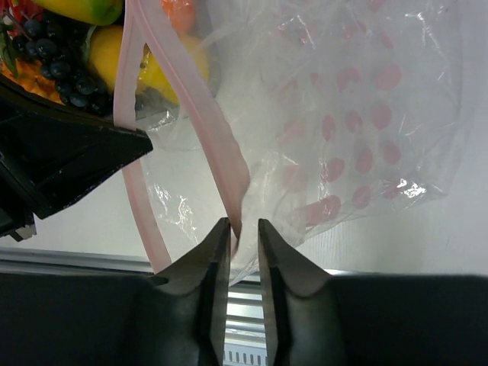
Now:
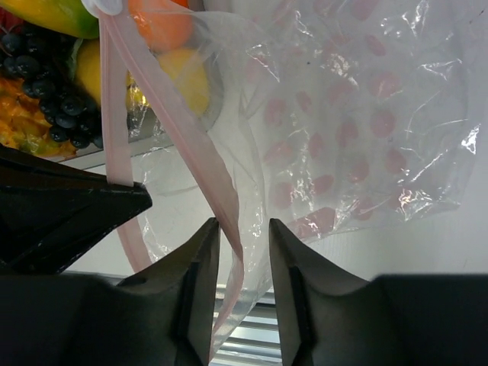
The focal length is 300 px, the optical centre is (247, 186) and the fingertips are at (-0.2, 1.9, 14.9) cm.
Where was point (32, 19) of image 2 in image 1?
[51, 7]
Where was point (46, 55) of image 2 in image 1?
[62, 40]
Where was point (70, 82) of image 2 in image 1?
[83, 65]
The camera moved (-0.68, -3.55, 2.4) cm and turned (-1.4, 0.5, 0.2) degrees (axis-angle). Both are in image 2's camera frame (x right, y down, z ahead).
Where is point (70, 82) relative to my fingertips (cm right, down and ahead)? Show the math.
In image 1: (83, 65)
Lens distortion: small
Corrected for the turn = (83, 65) rotated by (1.4, -0.5, -0.2) degrees = (77, 56)
Disparity in y = 56 - 82 = -26 px
Pixels from centre = 56 - 186 = -130 px
Depth = (focal length * move down - pixels from centre * move ahead) / disparity = (300 * (-3.55) - (-130) * 2.4) / (-26) = (-1065 - (-312)) / (-26) = -753 / (-26) = 29.0 cm
Right of the camera ≈ -17.3 cm
Down from the camera ≈ -10.2 cm
Offset = (right, down, depth) - fingertips = (-17.3, -10.2, 29.0) - (-0.2, 1.9, 14.9) = (-17.1, -12.1, 14.1) cm
Between the fingers? no
